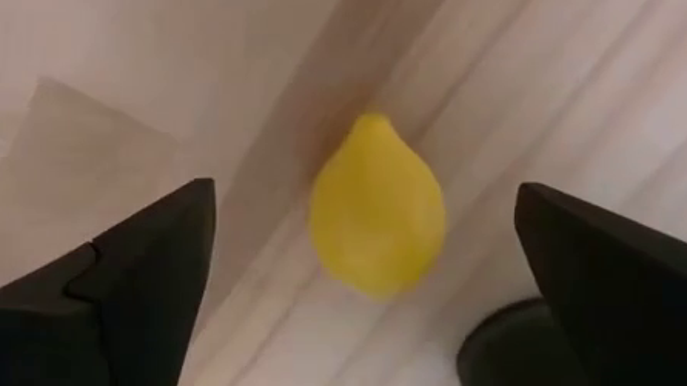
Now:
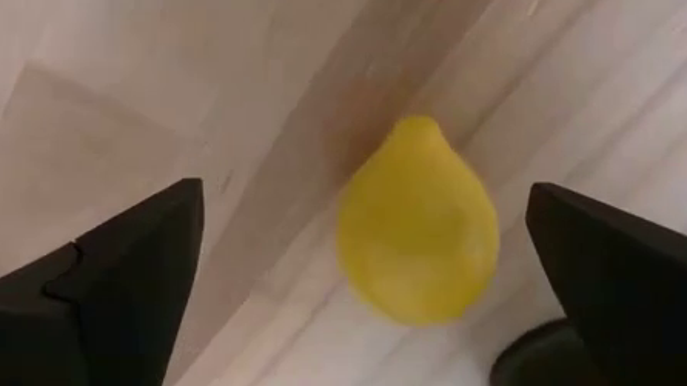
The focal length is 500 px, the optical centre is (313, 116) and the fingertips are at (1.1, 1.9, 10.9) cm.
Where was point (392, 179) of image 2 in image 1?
[355, 171]
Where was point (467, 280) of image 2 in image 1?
[423, 252]
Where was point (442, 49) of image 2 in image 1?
[395, 57]
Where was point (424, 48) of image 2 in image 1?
[378, 57]
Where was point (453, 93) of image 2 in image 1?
[405, 96]
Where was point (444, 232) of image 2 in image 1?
[400, 210]
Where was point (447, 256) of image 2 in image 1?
[405, 232]
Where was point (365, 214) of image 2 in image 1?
[332, 199]
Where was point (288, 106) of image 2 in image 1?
[264, 113]
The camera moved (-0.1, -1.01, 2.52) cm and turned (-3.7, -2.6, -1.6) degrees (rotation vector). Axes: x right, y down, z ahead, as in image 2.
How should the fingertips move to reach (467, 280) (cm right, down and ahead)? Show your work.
Same point in image 1: (423, 252)
Lens distortion: small
Without the rotation = (423, 252) rotated by (3.7, 2.6, 1.6) degrees = (442, 222)
Shift in y = 222 − 280 = -58 px
Pixels from centre = 222 − 116 = 106 px
Depth = (focal length × move down − pixels from centre × move ahead) / shift = (500 × (-1.01) − 106 × 2.52) / (-58) = (-505 − 267.12) / (-58) = -772.12 / (-58) = 13.3 cm
Right of the camera = (x − centre x) × depth / focal length = (467 − 313) × 13.3 / 500 = 4.1 cm
Down from the camera = (y − centre y) × depth / focal length = (280 − 116) × 13.3 / 500 = 4.4 cm
Offset = (right, down, depth) − fingertips = (4.1, 4.4, 13.3) − (1.1, 1.9, 10.9) = (3.0, 2.5, 2.4) cm
Between the fingers? no
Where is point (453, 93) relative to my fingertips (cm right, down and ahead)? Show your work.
Same point in image 1: (405, 96)
Lens distortion: small
Without the rotation = (405, 96) rotated by (3.7, 2.6, 1.6) degrees = (430, 66)
Shift in y = 66 − 93 = -27 px
Pixels from centre = 66 − 116 = -50 px
Depth = (focal length × move down − pixels from centre × move ahead) / shift = (500 × (-1.01) − (-50) × 2.52) / (-27) = (-505 − (-126)) / (-27) = -379 / (-27) = 14.0 cm
Right of the camera = (x − centre x) × depth / focal length = (453 − 313) × 14.0 / 500 = 3.9 cm
Down from the camera = (y − centre y) × depth / focal length = (93 − 116) × 14.0 / 500 = -0.6 cm
Offset = (right, down, depth) − fingertips = (3.9, -0.6, 14.0) − (1.1, 1.9, 10.9) = (2.8, -2.5, 3.1) cm
Between the fingers? no
